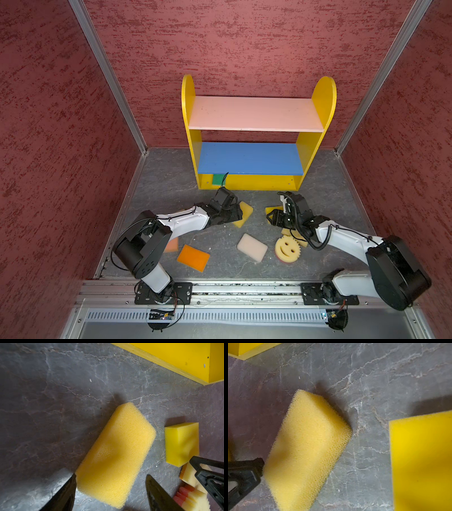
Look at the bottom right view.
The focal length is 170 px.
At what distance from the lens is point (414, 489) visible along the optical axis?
0.099 m

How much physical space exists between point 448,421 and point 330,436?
0.338ft

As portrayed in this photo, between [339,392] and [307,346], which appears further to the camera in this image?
[307,346]

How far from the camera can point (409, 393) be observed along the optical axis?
13.4cm

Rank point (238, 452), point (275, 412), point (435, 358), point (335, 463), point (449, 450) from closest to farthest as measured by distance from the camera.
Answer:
point (449, 450)
point (435, 358)
point (335, 463)
point (275, 412)
point (238, 452)

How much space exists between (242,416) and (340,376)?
245 millimetres

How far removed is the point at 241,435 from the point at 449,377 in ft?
1.167

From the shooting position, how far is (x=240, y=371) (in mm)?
394

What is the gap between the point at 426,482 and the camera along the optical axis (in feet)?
0.308

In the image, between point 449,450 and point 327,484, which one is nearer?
point 449,450

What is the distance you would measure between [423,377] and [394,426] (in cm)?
4.8

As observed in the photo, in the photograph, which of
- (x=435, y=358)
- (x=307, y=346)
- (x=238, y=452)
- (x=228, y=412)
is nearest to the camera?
(x=435, y=358)

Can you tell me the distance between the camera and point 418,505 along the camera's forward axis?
0.096 metres

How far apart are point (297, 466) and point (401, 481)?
0.116m

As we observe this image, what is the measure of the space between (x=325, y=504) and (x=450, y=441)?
0.497 feet

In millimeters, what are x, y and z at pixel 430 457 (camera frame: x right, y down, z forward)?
(53, 17, 93)

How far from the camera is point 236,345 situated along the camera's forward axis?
36.5 centimetres

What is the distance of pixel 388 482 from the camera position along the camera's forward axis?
14.2cm

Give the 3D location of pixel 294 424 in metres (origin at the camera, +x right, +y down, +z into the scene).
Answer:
(-0.042, -0.002, 0.201)

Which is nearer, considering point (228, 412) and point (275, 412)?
point (275, 412)

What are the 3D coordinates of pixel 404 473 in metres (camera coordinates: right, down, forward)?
(0.041, 0.028, 0.105)

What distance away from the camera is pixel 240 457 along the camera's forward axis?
36.3 cm

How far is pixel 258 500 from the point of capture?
305 mm
